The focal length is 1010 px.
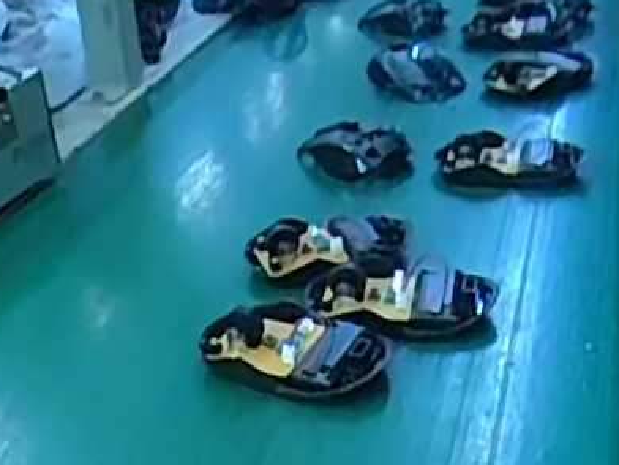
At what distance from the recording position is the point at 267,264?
58.0 cm

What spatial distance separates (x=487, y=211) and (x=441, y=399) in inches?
7.79

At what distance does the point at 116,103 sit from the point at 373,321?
0.490m

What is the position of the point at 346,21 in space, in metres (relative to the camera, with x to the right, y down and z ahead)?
(0.037, -0.218, 1.073)

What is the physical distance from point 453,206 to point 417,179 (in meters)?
0.035

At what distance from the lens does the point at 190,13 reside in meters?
1.149

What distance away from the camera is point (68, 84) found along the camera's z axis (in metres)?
0.923

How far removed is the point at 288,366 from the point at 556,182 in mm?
273

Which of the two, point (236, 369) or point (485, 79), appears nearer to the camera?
point (236, 369)

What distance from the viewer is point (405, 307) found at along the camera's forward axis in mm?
527

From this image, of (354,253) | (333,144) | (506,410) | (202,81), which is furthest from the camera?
(202,81)

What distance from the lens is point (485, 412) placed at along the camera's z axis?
46.0cm

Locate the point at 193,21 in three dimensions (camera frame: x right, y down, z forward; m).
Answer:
(-0.133, -0.240, 1.162)

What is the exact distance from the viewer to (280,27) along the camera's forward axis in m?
1.134

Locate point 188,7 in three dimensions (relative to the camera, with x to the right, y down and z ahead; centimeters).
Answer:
(-13.7, -25.3, 114.8)

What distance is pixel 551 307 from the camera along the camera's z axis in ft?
1.771

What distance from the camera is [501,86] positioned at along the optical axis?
0.851 m

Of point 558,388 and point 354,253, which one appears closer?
point 558,388

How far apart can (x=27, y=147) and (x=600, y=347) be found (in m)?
0.408

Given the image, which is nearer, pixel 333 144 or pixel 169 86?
pixel 333 144

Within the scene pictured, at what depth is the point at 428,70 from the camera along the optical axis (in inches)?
33.97

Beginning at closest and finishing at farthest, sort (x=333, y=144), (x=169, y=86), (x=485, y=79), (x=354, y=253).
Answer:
1. (x=354, y=253)
2. (x=333, y=144)
3. (x=485, y=79)
4. (x=169, y=86)

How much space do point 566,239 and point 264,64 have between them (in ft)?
1.946
